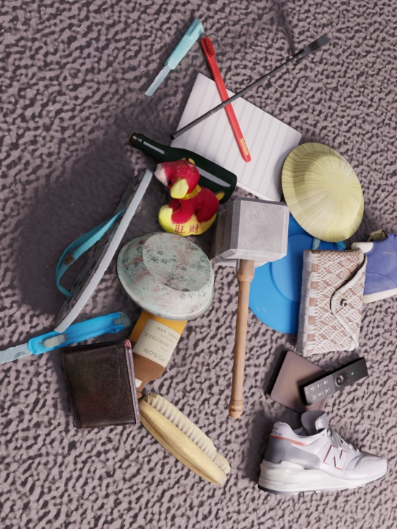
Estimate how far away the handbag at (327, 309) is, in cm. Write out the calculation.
Endpoints: (335, 251), (327, 352)
Physical size ≈ 17.4 cm
Apparent size = sqrt((335 - 327)^2 + (352 - 251)^2) = 101 px
Focal length ≈ 670 px
Depth = focal length * physical size / apparent size = 670 * 17.4 / 101 = 115.4 cm
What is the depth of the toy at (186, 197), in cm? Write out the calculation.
Endpoints: (188, 158), (188, 236)
Physical size ≈ 11.9 cm
Apparent size = 236 - 158 = 78 px
Depth = focal length * physical size / apparent size = 670 * 11.9 / 78 = 102.2 cm
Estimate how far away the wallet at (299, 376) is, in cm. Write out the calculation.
Endpoints: (270, 379), (326, 401)
Physical size ≈ 10.3 cm
Apparent size = sqrt((326 - 270)^2 + (401 - 379)^2) = 60 px
Depth = focal length * physical size / apparent size = 670 * 10.3 / 60 = 115.0 cm
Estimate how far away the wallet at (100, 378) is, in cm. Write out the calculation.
Endpoints: (96, 343), (106, 426)
Physical size ≈ 11.8 cm
Apparent size = sqrt((106 - 96)^2 + (426 - 343)^2) = 84 px
Depth = focal length * physical size / apparent size = 670 * 11.8 / 84 = 94.1 cm
